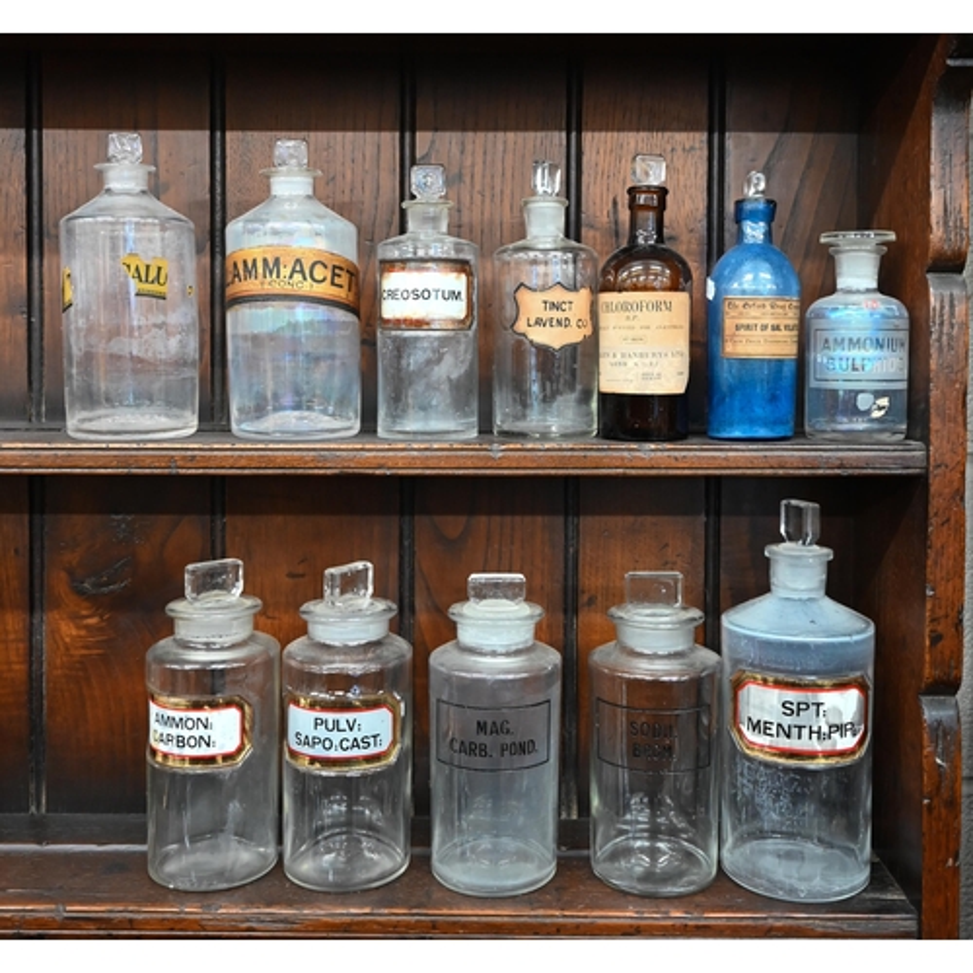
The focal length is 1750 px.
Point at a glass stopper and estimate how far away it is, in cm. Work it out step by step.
Position in the image: (215, 578)
Edge pixels: (185, 584), (242, 573)
Span in pixels = √((242 − 185)² + (584 − 573)²) = 58 px
Actual span ≈ 3.7 cm
Depth = focal length × actual span / span in pixels = 1750 × 3.7 / 58 = 111.6 cm
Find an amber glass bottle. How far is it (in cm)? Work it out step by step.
Position in the image: (645, 322)
Edge pixels: (643, 440), (648, 156)
Span in pixels = √((648 − 643)² + (440 − 156)²) = 284 px
Actual span ≈ 17.7 cm
Depth = focal length × actual span / span in pixels = 1750 × 17.7 / 284 = 109.1 cm
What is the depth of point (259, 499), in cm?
121.2
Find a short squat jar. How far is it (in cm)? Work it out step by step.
Position in the image: (347, 740)
Edge pixels: (343, 888), (351, 565)
Span in pixels = √((351 − 343)² + (888 − 565)²) = 323 px
Actual span ≈ 20.7 cm
Depth = focal length × actual span / span in pixels = 1750 × 20.7 / 323 = 112.2 cm
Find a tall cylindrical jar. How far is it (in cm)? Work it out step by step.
Position in the image: (798, 730)
Edge pixels: (794, 501), (802, 901)
Span in pixels = √((802 − 794)² + (901 − 501)²) = 400 px
Actual span ≈ 25.5 cm
Depth = focal length × actual span / span in pixels = 1750 × 25.5 / 400 = 111.6 cm
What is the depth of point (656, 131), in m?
1.196
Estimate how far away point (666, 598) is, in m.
1.146
